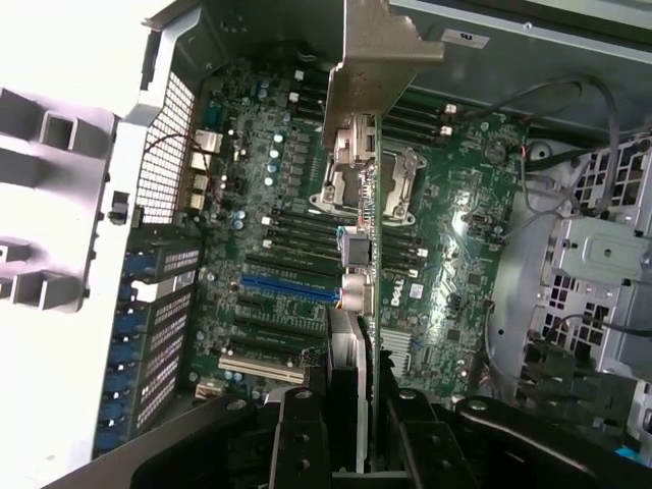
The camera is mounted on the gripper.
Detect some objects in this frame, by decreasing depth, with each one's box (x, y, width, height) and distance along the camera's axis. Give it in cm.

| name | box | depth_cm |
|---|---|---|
| black cable | [526, 148, 70, 24] | 40.0 |
| black cable | [544, 314, 108, 27] | 31.2 |
| gray metal side panel | [391, 0, 261, 130] | 28.1 |

